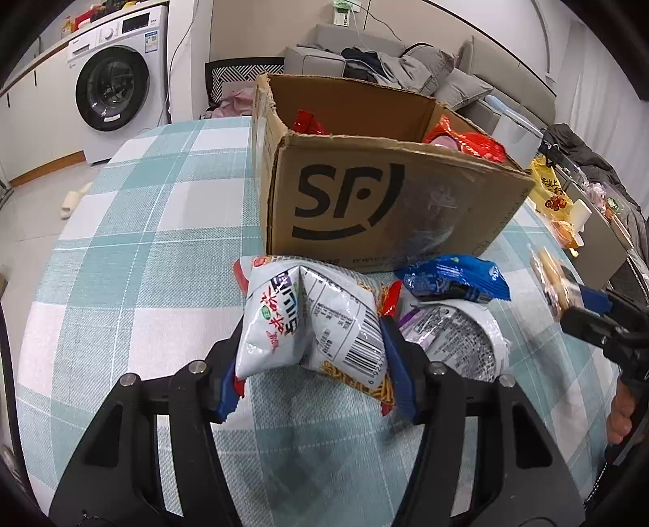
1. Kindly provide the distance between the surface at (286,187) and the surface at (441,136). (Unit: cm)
Straight line: 11.9 centimetres.
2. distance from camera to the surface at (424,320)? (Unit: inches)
Depth: 5.0 inches.
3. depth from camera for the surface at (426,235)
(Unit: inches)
6.3 inches, roughly.
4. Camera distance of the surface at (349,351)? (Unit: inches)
Close to 3.8 inches.
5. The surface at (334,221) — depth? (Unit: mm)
Roughly 131 millimetres.
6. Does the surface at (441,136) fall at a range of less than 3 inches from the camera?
no
